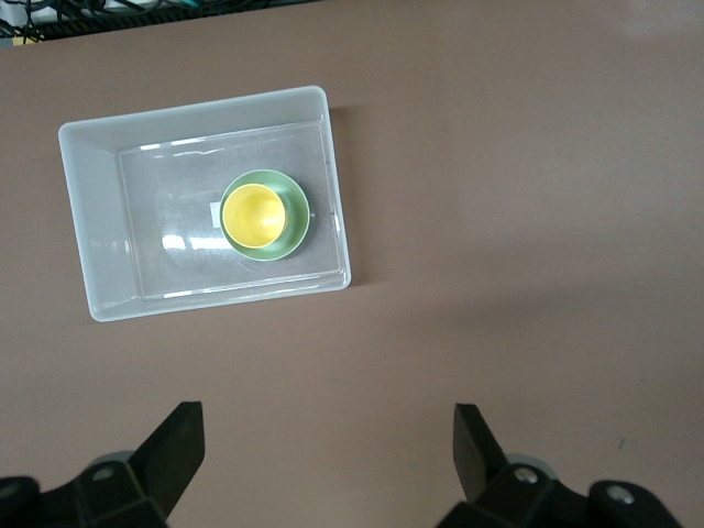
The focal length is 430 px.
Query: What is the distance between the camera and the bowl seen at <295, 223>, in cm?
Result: 55.4 cm
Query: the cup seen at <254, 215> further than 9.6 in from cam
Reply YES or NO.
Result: YES
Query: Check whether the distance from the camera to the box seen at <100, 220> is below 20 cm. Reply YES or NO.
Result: NO
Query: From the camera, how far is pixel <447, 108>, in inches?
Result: 23.1 in
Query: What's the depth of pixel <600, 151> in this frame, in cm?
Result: 59.0 cm
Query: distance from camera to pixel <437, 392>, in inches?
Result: 24.1 in
